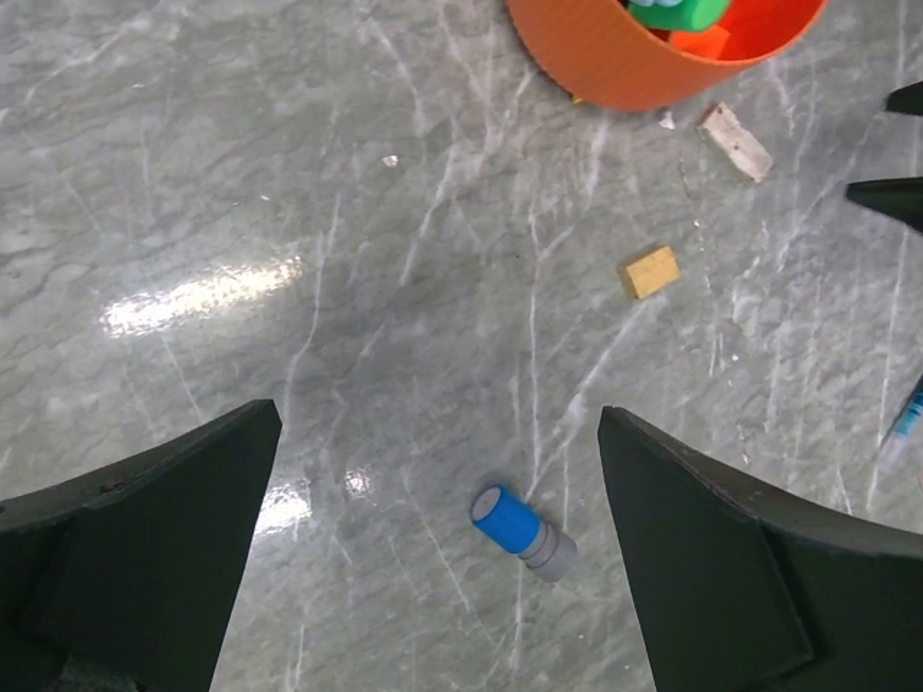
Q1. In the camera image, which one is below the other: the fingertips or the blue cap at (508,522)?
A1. The blue cap at (508,522).

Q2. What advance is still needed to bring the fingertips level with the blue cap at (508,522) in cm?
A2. 4.3cm.

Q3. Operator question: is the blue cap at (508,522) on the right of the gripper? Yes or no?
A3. Yes.

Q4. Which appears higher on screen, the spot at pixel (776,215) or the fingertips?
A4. The spot at pixel (776,215).

